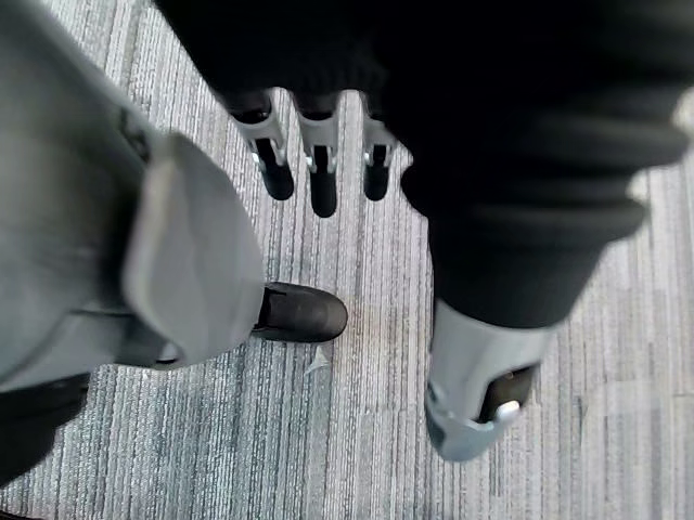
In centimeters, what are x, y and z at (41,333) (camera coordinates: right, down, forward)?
(-6.1, 1.3, 6.3)

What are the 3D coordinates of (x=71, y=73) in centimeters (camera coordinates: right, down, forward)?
(-5.9, -4.0, 6.8)

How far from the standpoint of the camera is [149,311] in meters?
0.081

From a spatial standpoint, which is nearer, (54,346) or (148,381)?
(54,346)

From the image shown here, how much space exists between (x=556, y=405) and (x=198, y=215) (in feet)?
1.811

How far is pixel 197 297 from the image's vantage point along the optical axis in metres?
0.102

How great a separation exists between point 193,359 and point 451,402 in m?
0.087

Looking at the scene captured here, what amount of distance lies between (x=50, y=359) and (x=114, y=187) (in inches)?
1.54

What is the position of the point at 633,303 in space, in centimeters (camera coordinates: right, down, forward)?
(45.8, 6.1, 54.7)

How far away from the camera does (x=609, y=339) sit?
521 mm

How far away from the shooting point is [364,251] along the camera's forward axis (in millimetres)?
439

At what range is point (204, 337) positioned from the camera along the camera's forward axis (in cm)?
11.2

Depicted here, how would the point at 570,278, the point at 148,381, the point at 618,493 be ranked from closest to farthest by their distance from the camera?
1. the point at 570,278
2. the point at 148,381
3. the point at 618,493

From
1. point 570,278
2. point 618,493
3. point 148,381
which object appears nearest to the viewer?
point 570,278

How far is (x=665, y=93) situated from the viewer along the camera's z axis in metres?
0.043

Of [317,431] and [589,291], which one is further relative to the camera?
[589,291]

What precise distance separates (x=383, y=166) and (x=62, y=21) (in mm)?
484

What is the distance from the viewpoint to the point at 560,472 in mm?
467

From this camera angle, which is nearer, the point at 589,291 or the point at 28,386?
the point at 28,386

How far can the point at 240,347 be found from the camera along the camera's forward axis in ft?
1.270

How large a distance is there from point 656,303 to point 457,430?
0.693 meters

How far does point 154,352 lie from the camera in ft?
0.331

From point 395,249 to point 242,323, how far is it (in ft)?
1.058
